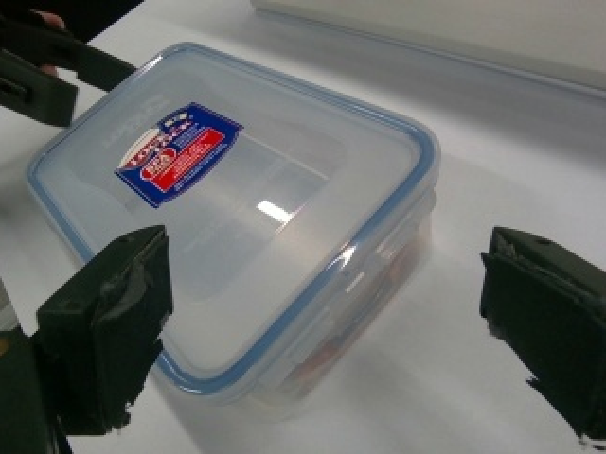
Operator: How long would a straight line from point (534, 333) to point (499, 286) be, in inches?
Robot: That's roughly 0.5 in.
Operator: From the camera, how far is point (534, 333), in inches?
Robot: Roughly 3.2 in from the viewpoint.
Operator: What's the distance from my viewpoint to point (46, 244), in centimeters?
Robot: Its depth is about 28.5 cm.
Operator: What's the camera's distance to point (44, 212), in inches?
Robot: It's 7.6 in away.
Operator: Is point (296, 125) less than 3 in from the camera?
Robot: No.
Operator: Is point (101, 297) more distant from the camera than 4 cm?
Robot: Yes.
